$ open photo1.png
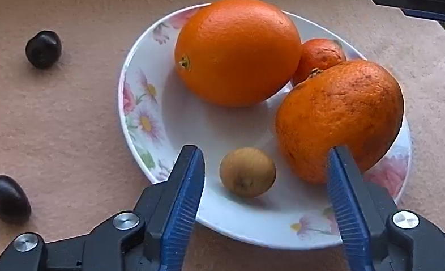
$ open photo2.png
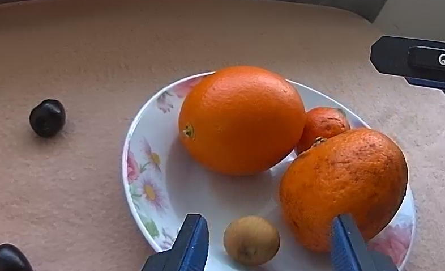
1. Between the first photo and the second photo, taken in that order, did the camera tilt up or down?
up
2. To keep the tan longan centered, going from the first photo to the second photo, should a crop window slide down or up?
down
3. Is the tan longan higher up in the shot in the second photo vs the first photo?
no
